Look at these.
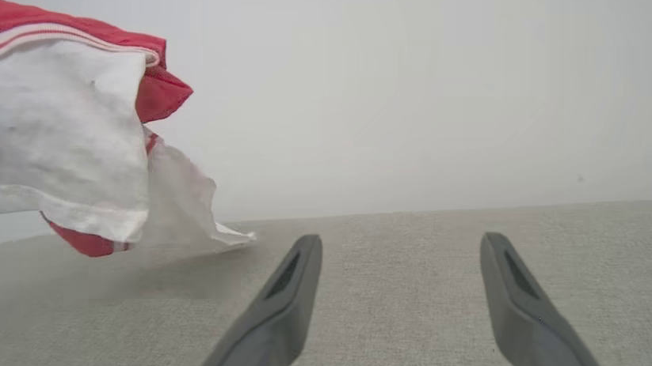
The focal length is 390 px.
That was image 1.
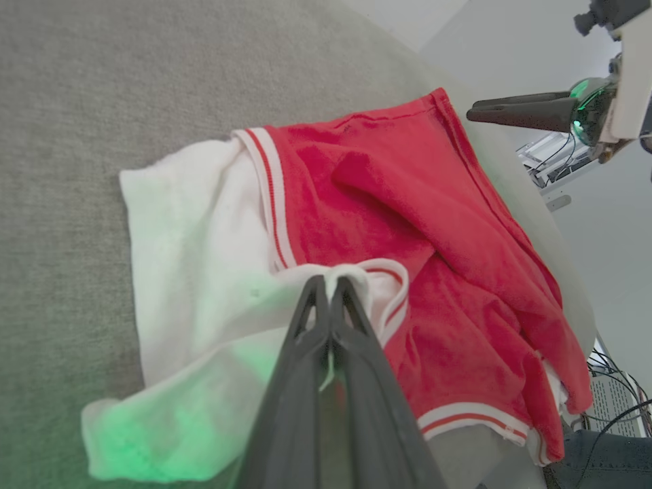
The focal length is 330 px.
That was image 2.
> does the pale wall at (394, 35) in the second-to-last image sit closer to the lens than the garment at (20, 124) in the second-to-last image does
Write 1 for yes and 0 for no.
0
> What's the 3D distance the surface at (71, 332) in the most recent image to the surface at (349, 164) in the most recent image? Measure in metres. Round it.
Straight line: 0.15 metres.
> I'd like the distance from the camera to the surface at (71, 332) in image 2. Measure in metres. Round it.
The camera is 0.10 metres from the surface at (71, 332) in image 2.
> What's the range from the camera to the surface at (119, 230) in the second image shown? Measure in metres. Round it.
Maybe 0.12 metres.
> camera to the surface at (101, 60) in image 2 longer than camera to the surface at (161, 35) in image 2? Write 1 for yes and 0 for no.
0
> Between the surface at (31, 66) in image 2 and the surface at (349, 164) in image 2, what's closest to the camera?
The surface at (31, 66) in image 2.
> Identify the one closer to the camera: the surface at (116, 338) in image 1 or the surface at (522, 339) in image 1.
It looks like the surface at (522, 339) in image 1 is nearer.
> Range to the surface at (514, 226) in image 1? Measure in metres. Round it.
Looks like 0.34 metres.
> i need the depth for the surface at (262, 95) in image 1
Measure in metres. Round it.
About 0.55 metres from the camera.
